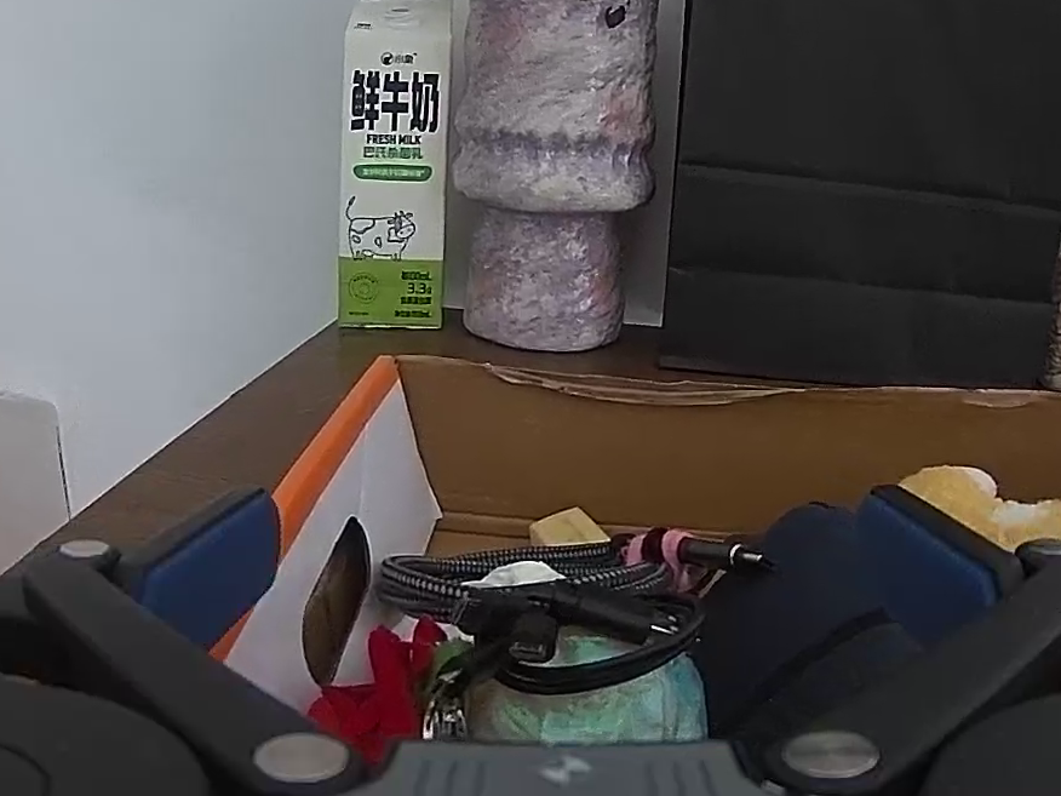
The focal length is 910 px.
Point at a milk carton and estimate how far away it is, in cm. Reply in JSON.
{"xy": [394, 164], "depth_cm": 58.8}
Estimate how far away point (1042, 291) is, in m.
0.523
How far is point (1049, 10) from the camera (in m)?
0.489
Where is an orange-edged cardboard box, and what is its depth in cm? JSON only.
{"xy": [698, 441], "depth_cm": 33.4}
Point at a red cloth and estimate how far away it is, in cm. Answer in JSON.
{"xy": [385, 691], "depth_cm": 17.3}
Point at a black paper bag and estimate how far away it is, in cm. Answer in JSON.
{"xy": [873, 127], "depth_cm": 53.1}
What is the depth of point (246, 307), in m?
0.730
